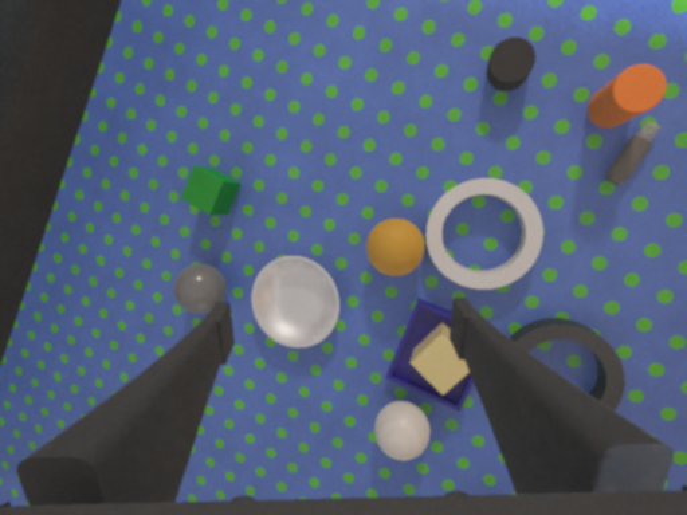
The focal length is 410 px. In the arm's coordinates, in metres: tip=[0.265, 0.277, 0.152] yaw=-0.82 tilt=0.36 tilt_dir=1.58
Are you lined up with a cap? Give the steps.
Cap: at (510, 63)
Where the gripper would land: (407, 254)
Gap right in the picture ~ 0.086 m
Gap up in the picture ~ 0.167 m
Picture right, in the arm's axes = (cos(yaw), sin(yaw)) = (cos(-0.82), sin(-0.82)) = (0.682, -0.731)
Picture up, in the arm's axes = (-sin(yaw), cos(yaw)) = (0.731, 0.682)
Move = gap right * picture right + gap up * picture up = 0.086 * (0.682, -0.731) + 0.167 * (0.731, 0.682) = (0.181, 0.051) m
Target = tip + move = (0.265, 0.277) + (0.181, 0.051) = (0.446, 0.328) m
Length of the move = sqrt(0.181**2 + 0.051**2) = 0.188 m
Lined up (within 0.02 m)? 0.188 >= 0.02, so no
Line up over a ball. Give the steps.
Ball: at (395, 247)
Where the gripper would land: (407, 254)
Gap right in the picture ~ -0.011 m
Gap up in the picture ~ 0.006 m
Picture right, in the arm's axes = (cos(yaw), sin(yaw)) = (cos(-0.82), sin(-0.82)) = (0.682, -0.731)
Picture up, in the arm's axes = (-sin(yaw), cos(yaw)) = (0.731, 0.682)
Move = gap right * picture right + gap up * picture up = -0.011 * (0.682, -0.731) + 0.006 * (0.731, 0.682) = (-0.003, 0.012) m
Target = tip + move = (0.265, 0.277) + (-0.003, 0.012) = (0.262, 0.289) m
Length of the move = sqrt((-0.003)**2 + 0.012**2) = 0.012 m
Lined up before moving (within 0.02 m)? 0.012 < 0.02, so yes
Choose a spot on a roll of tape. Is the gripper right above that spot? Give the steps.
Roll of tape: at (522, 251)
Where the gripper would land: (407, 254)
Gap right in the picture ~ 0.103 m
Gap up in the picture ~ 0.001 m
Picture right, in the arm's axes = (cos(yaw), sin(yaw)) = (cos(-0.82), sin(-0.82)) = (0.682, -0.731)
Picture up, in the arm's axes = (-sin(yaw), cos(yaw)) = (0.731, 0.682)
Move = gap right * picture right + gap up * picture up = 0.103 * (0.682, -0.731) + 0.001 * (0.731, 0.682) = (0.071, -0.075) m
Target = tip + move = (0.265, 0.277) + (0.071, -0.075) = (0.336, 0.202) m
Length of the move = sqrt(0.071**2 + (-0.075)**2) = 0.103 m
Lined up (within 0.02 m)? 0.103 >= 0.02, so no
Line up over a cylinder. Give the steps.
Cylinder: at (627, 95)
Where the gripper would land: (407, 254)
Gap right in the picture ~ 0.167 m
Gap up in the picture ~ 0.126 m
Picture right, in the arm's axes = (cos(yaw), sin(yaw)) = (cos(-0.82), sin(-0.82)) = (0.682, -0.731)
Picture up, in the arm's axes = (-sin(yaw), cos(yaw)) = (0.731, 0.682)
Move = gap right * picture right + gap up * picture up = 0.167 * (0.682, -0.731) + 0.126 * (0.731, 0.682) = (0.206, -0.036) m
Target = tip + move = (0.265, 0.277) + (0.206, -0.036) = (0.471, 0.241) m
Length of the move = sqrt(0.206**2 + (-0.036)**2) = 0.209 m
Lined up before moving (within 0.02 m)? 0.209 >= 0.02, so no
